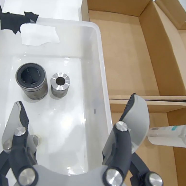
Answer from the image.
Can u tell how long the white label seen at (38, 35) is
Roughly 7 centimetres
So how far is the silver collet seen at (59, 85) from the white label seen at (38, 35)?
Roughly 11 centimetres
